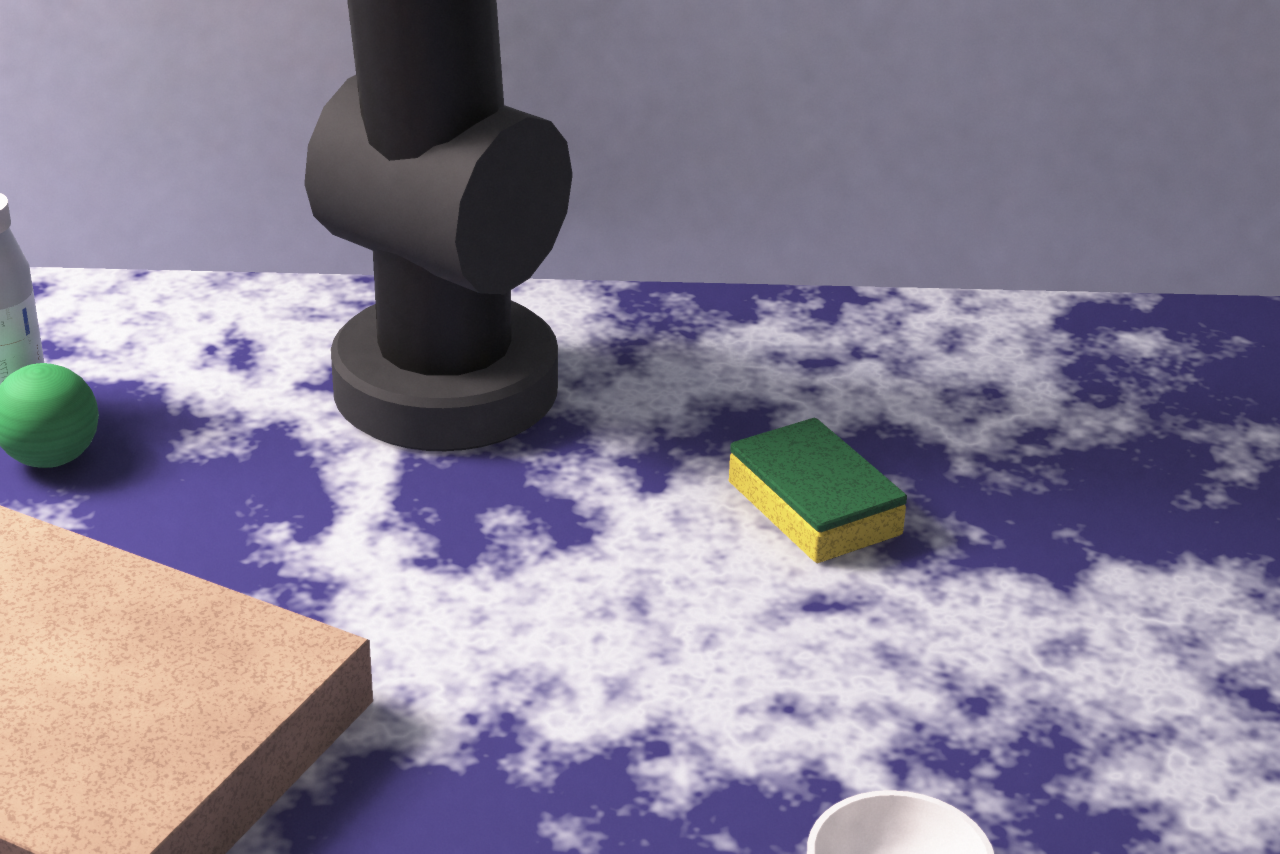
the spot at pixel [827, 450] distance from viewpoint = 113.4 centimetres
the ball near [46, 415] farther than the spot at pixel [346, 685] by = 15.2 centimetres
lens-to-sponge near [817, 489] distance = 110.3 centimetres
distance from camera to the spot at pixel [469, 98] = 108.6 centimetres
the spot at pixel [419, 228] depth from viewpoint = 110.1 centimetres
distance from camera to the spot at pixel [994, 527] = 112.4 centimetres
